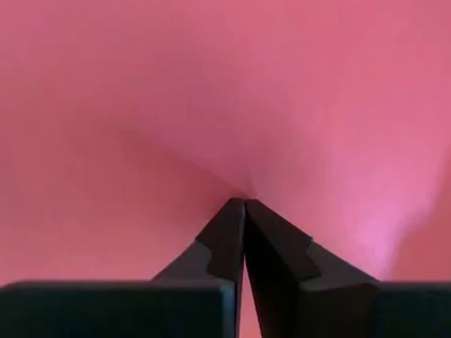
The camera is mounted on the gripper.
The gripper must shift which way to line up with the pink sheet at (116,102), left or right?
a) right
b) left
b)
